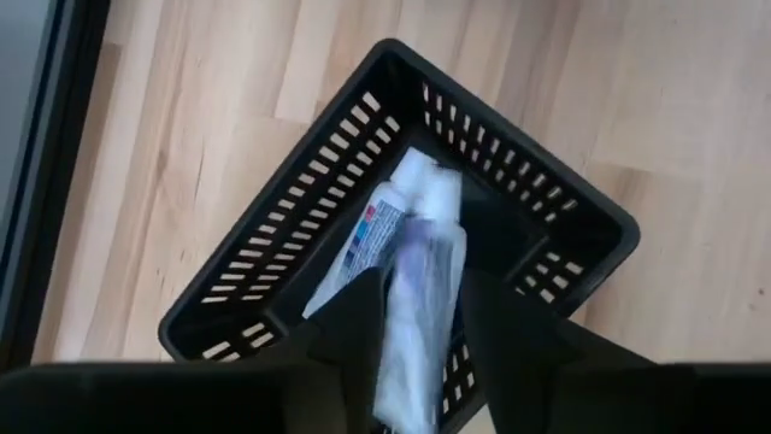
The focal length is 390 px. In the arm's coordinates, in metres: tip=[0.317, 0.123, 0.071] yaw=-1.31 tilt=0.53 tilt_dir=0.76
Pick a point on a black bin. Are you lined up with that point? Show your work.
Black bin: at (552, 235)
Where the gripper would land: (455, 279)
Error right in the picture ≈ 0.043 m
Error up in the picture ≈ 0.019 m
Picture right, in the arm's axes = (cos(yaw), sin(yaw)) = (cos(-1.31), sin(-1.31)) = (0.258, -0.966)
Picture up, in the arm's axes = (-sin(yaw), cos(yaw)) = (0.966, 0.258)
Move = error right × picture right + error up × picture up = 0.043 × (0.258, -0.966) + 0.019 × (0.966, 0.258) = (0.029, -0.037) m
New position = tip + move = (0.317, 0.123) + (0.029, -0.037) = (0.346, 0.086) m
Distance to move = √(0.029² + (-0.037)²) = 0.047 m
Lined up (within 0.02 m)? 0.047 ≥ 0.02, so no
